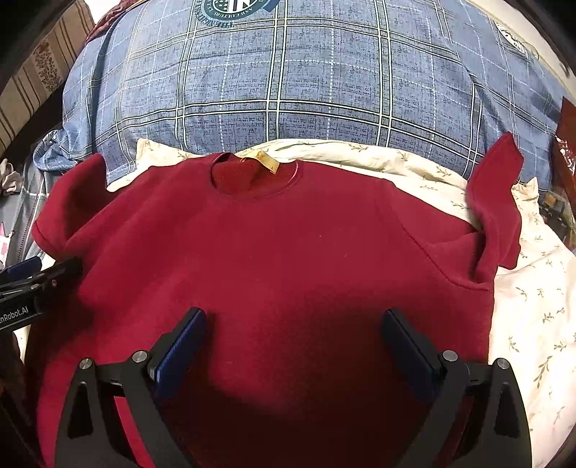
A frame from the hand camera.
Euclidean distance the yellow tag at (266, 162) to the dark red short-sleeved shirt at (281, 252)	14 cm.
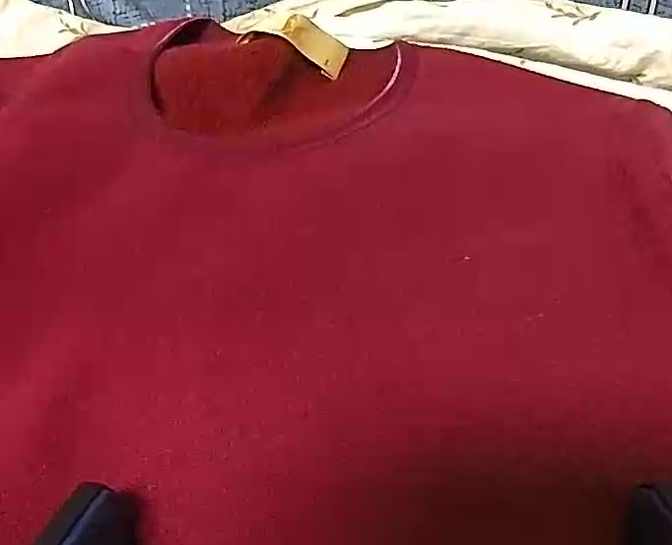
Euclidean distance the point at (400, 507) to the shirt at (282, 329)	5 cm.
